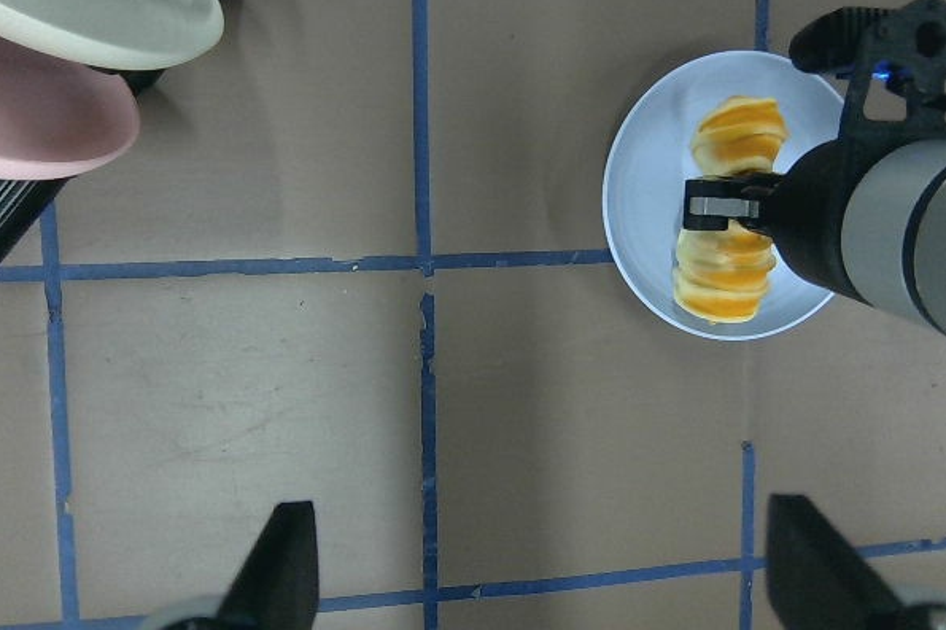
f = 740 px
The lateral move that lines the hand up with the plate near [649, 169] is 105 mm to the right.
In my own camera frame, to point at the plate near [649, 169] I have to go up.
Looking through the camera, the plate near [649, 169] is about 520 mm away.
